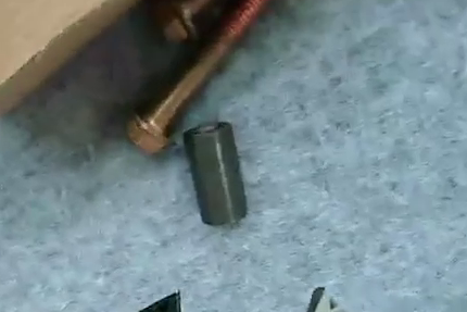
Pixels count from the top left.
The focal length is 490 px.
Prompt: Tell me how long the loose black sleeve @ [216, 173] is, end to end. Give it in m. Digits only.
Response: 0.03

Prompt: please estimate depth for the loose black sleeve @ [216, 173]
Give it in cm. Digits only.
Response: 16

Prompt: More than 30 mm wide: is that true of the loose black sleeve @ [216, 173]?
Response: No

